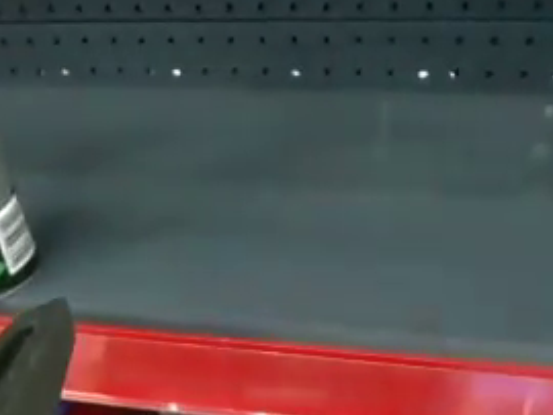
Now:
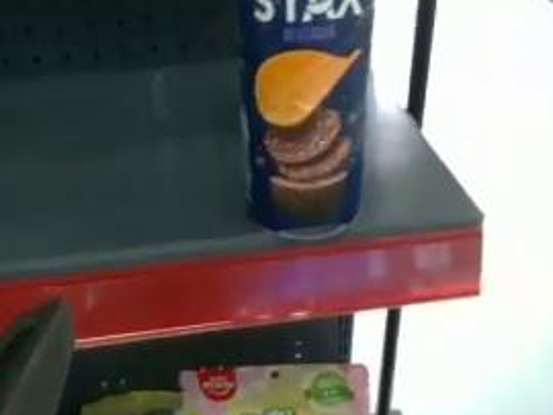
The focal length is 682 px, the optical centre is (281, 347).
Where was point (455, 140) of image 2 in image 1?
out of view
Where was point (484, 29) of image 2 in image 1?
out of view
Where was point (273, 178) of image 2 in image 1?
out of view
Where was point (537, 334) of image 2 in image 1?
out of view
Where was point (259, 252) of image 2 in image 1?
out of view
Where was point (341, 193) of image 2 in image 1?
out of view
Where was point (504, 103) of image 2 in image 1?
out of view
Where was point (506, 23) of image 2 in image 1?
out of view
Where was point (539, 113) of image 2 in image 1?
out of view
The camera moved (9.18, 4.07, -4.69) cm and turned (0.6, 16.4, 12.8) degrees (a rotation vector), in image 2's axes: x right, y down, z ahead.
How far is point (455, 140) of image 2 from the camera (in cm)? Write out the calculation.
Match in image 1: out of view, so can't triangulate
Depth by eye ≈ 243.3 cm
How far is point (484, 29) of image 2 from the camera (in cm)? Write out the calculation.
Match in image 1: out of view, so can't triangulate
Depth by eye ≈ 318.8 cm
